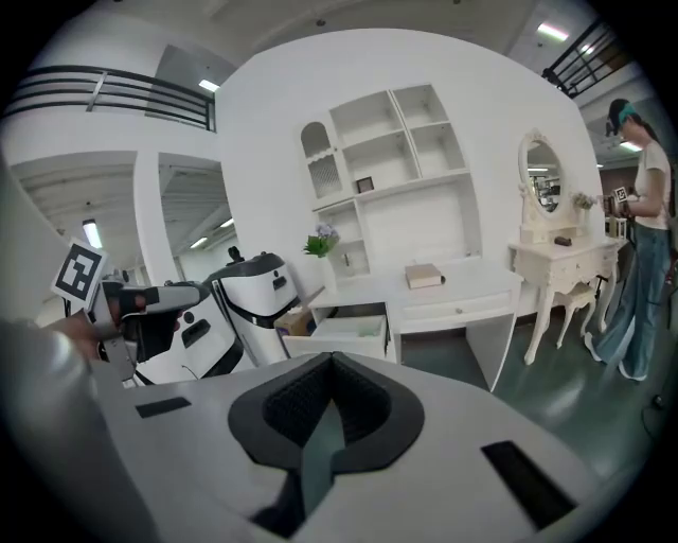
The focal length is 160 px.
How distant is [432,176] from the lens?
74.1cm

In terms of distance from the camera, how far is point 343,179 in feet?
2.914

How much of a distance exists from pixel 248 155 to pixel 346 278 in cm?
157.5

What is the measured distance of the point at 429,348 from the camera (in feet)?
3.965

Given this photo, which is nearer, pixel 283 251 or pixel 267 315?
pixel 267 315

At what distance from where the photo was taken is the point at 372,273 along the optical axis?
1024 millimetres

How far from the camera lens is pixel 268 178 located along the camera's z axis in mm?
1294

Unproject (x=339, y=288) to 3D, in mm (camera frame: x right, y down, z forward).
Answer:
(11, 95, 930)

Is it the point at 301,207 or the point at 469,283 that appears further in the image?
the point at 301,207

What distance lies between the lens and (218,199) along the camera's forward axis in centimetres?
252.0

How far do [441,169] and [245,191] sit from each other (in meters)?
1.755

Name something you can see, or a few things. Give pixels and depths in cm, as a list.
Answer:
- open drawer [341, 331]: 84.8 cm

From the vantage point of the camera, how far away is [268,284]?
1049 mm

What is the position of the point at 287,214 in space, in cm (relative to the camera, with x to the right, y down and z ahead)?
(-44.1, -51.1, 133.7)

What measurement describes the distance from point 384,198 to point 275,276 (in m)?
0.968

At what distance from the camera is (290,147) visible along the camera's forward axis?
1.144m

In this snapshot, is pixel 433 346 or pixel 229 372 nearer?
pixel 229 372

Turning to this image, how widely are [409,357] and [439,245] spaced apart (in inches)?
36.60
